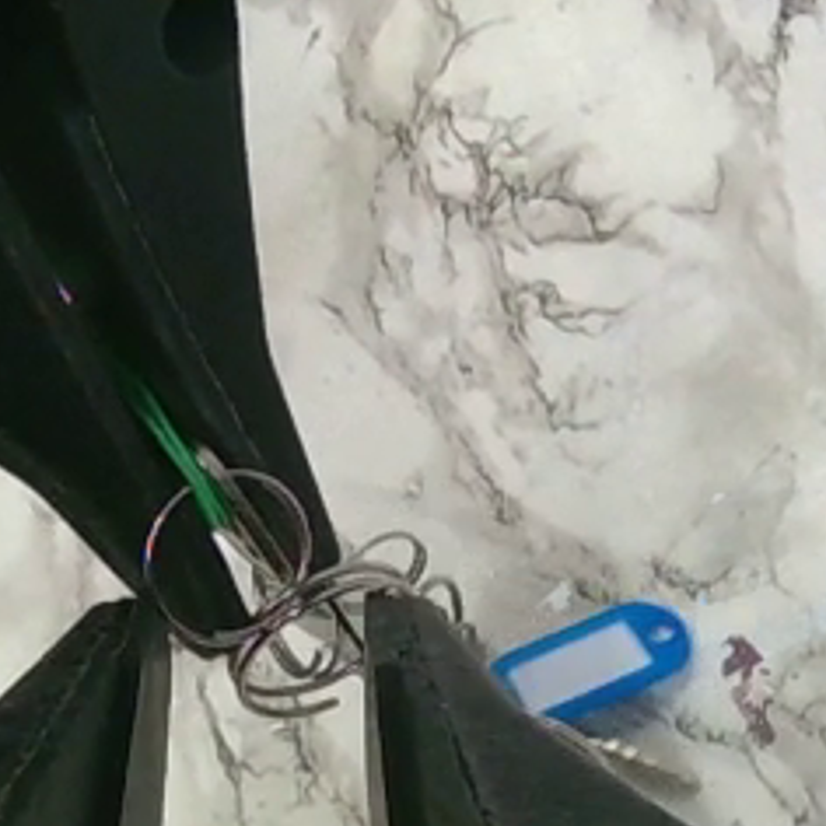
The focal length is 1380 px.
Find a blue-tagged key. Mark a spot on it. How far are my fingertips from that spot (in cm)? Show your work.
Where the fingertips would meet: at (264, 628), depth: about 14.9 cm
Blue-tagged key: at (582, 666), depth: about 30.9 cm
Forward = object depth - fingertip depth = 30.9 - 14.9 = 16.0 cm
Right of the fingertips: about 6.5 cm
Down from the fingertips: about 3.0 cm
Straight-line distance = sqrt(forward^2 + right^2 + down^2) = sqrt(16.0^2 + 6.5^2 + 3.0^2) = 17.5 cm
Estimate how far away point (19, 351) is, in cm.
11.7
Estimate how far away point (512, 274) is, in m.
0.376
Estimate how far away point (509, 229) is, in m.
0.383
